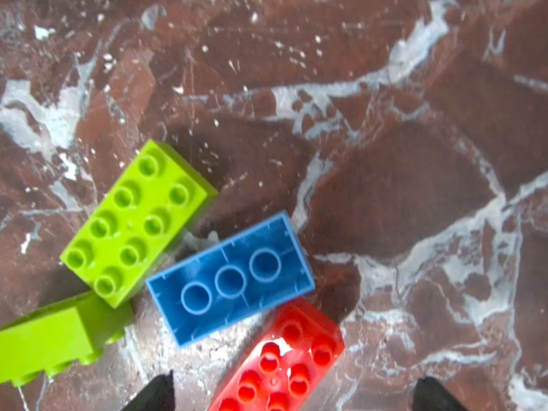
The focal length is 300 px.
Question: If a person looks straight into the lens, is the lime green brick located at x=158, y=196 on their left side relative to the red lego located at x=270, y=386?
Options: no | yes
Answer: no

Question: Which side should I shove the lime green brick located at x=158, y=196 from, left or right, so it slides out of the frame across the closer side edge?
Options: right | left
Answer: right

